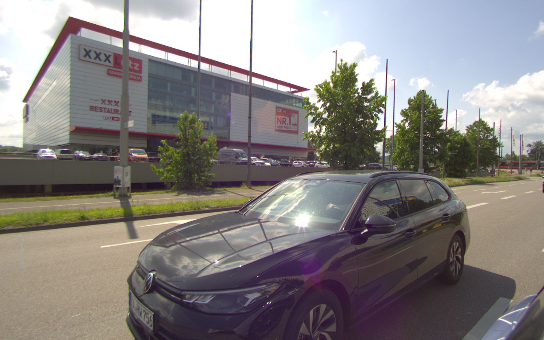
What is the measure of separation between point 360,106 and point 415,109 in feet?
49.8

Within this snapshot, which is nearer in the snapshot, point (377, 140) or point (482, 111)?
point (377, 140)

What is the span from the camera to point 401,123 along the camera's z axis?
36027 millimetres

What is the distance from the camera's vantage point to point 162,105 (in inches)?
2904

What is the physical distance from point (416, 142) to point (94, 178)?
3383 centimetres

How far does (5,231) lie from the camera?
22.7ft

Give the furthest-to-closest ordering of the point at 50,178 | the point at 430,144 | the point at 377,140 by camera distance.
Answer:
the point at 430,144, the point at 377,140, the point at 50,178

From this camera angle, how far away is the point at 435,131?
36002 millimetres

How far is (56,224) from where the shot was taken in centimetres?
757

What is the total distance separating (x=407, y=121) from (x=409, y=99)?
258cm

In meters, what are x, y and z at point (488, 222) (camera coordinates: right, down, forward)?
(5.98, 1.39, 8.46)

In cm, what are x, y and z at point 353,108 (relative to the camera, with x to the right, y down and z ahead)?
(661, -480, 2479)

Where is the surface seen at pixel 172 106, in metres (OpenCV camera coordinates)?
(-24.87, -15.24, 75.45)

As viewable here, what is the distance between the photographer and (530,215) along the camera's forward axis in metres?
9.63

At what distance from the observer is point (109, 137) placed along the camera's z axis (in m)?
65.6

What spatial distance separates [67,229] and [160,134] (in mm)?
64216

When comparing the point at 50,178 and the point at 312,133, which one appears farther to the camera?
the point at 312,133

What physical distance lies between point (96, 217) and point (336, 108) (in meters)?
22.1

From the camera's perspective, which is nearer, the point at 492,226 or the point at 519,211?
the point at 492,226

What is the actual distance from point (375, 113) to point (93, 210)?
23.0 m

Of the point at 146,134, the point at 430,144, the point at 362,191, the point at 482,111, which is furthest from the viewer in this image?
the point at 146,134

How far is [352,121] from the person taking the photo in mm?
26347

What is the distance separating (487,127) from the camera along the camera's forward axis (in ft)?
176
